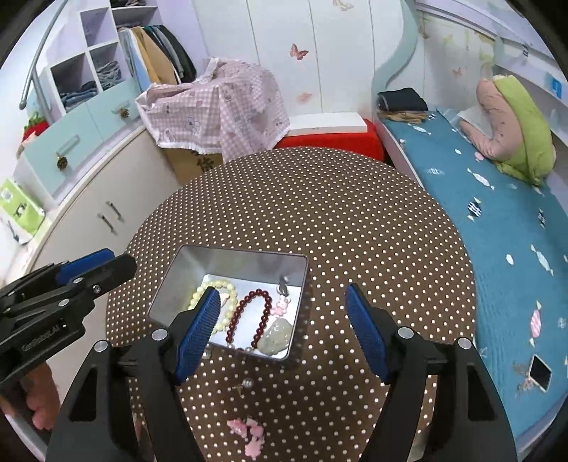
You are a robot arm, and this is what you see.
- dist the spot at pixel (163, 390) to the spot at pixel (341, 363) (centimeters): 18.4
- closer: the tabletop at (355, 220) or the spot at pixel (371, 162): tabletop at (355, 220)
- far object the spot at pixel (137, 188) vs the spot at pixel (377, 208): spot at pixel (137, 188)
